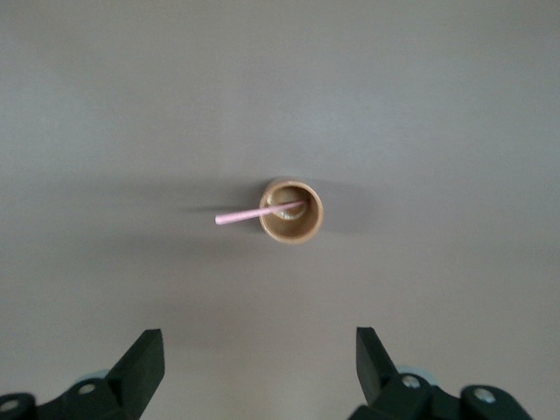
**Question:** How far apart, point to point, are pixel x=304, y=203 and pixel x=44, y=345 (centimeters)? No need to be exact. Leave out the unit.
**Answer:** 53

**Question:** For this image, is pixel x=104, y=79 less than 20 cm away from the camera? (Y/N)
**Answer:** N

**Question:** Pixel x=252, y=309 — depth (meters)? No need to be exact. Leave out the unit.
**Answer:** 0.59

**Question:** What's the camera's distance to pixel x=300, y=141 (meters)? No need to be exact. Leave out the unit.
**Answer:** 0.54

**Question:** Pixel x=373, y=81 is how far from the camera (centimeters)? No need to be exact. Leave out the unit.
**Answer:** 52

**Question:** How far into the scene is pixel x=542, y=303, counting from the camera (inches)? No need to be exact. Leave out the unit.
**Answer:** 23

